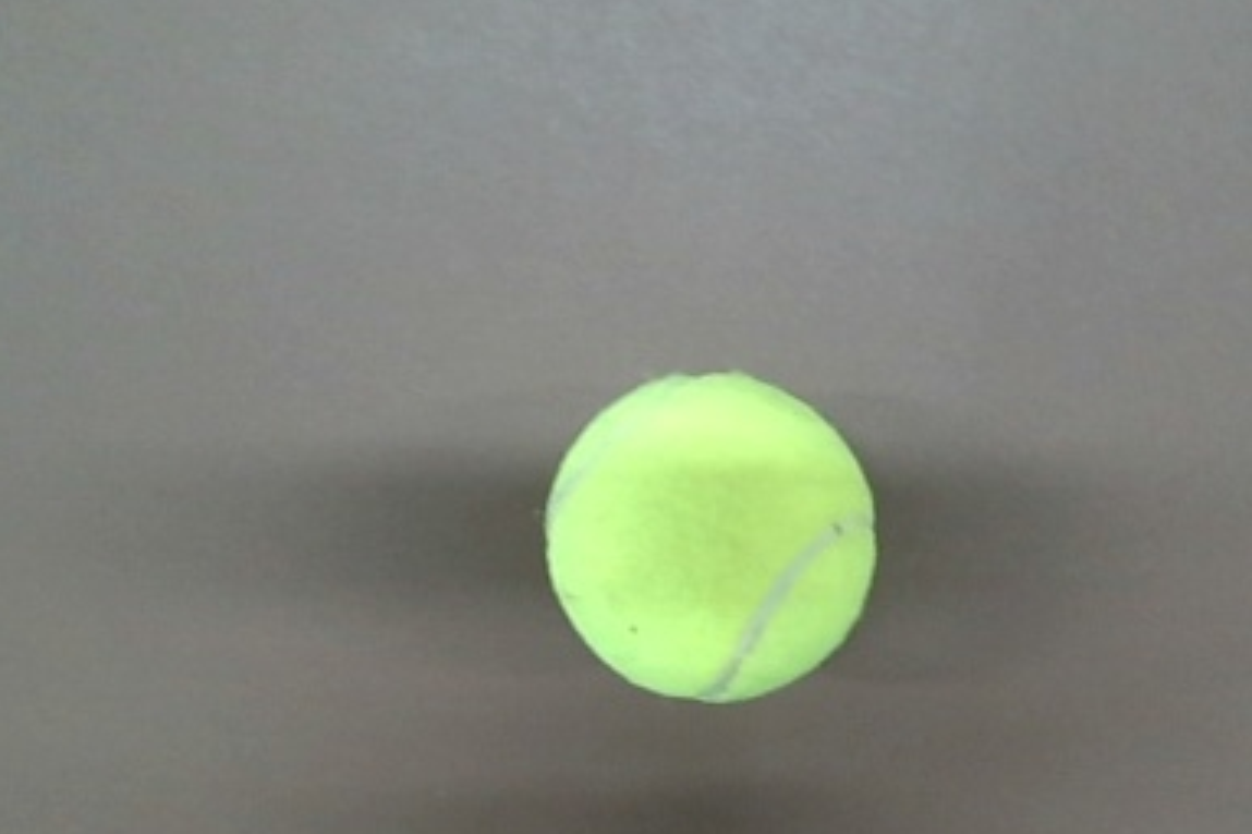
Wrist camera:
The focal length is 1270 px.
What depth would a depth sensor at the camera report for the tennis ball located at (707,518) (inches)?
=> Its depth is about 9.2 inches.
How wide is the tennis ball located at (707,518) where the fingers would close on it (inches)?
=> Close to 2.5 inches.
